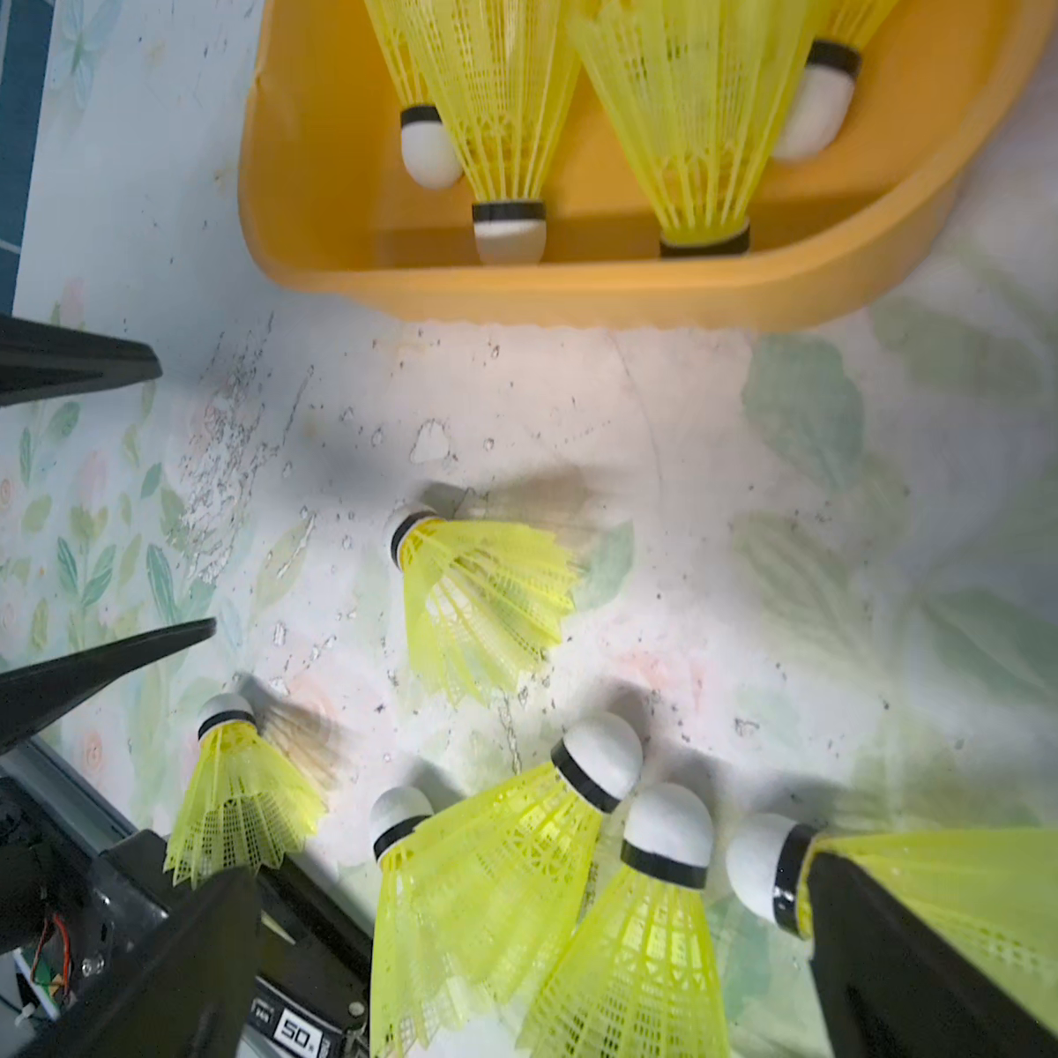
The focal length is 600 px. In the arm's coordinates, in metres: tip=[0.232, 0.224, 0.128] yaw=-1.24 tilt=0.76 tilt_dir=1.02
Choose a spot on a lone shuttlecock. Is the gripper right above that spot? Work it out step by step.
Lone shuttlecock: pixel (487, 596)
Going straight down, the gripper lands at: (706, 746)
Error right in the image ≈ -0.075 m
Error up in the image ≈ 0.046 m
Image right, in the arm's axes = (cos(yaw), sin(yaw)) = (cos(-1.24), sin(-1.24)) = (0.325, -0.946)
Image up, in the arm's axes = (-sin(yaw), cos(yaw)) = (0.946, 0.325)
Move = error right × image right + error up × image up = -0.075 × (0.325, -0.946) + 0.046 × (0.946, 0.325) = (0.019, 0.086) m
Goal = tip + move = (0.232, 0.224) + (0.019, 0.086) = (0.251, 0.310) m
Length of the move = √(0.019² + 0.086²) = 0.088 m
Lined up (within 0.02 m)? 0.088 ≥ 0.02, so no
